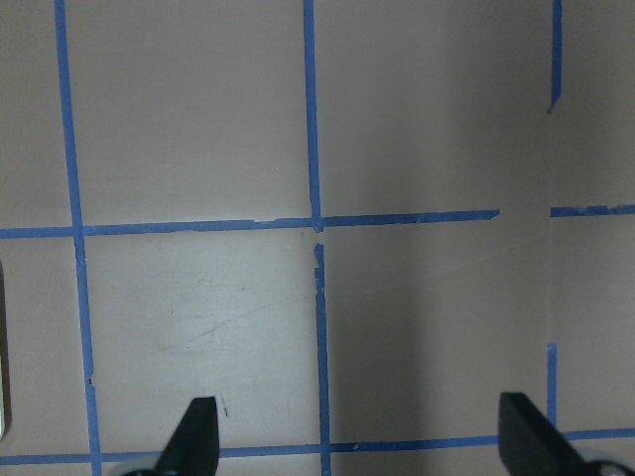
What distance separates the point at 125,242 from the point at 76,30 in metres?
0.210

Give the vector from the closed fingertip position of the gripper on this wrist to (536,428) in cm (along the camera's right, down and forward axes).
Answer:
(4.5, -0.8, -3.9)

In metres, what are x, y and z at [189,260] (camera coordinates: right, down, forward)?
(-0.133, 0.021, 0.465)

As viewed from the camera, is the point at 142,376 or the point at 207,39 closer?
the point at 207,39

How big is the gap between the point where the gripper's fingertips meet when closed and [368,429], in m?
0.356

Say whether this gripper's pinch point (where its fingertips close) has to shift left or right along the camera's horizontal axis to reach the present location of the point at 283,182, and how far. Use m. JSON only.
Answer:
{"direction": "left", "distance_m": 0.049}

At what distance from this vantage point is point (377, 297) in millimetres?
472

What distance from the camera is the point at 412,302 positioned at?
473 millimetres

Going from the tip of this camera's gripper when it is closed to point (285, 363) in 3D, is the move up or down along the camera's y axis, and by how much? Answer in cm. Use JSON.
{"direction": "down", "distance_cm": 7.1}

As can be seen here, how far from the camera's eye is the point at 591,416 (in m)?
0.487

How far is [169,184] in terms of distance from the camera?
458mm

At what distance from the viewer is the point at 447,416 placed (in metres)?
0.484

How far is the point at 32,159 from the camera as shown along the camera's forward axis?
0.453m

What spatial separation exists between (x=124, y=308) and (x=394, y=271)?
277 millimetres

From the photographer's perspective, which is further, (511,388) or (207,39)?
(511,388)

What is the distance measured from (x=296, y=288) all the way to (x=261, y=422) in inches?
5.82

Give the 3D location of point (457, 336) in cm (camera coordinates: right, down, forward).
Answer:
(14.2, 10.0, 47.7)

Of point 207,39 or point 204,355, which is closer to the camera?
point 207,39

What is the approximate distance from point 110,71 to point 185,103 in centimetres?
7.7

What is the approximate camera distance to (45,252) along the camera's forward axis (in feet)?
1.513

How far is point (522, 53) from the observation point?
45.2 cm

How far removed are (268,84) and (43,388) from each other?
1.268 feet

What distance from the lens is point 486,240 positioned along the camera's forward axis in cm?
46.8

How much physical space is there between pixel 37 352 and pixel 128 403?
106mm

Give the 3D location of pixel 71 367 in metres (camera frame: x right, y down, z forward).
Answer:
(-0.255, 0.131, 0.473)
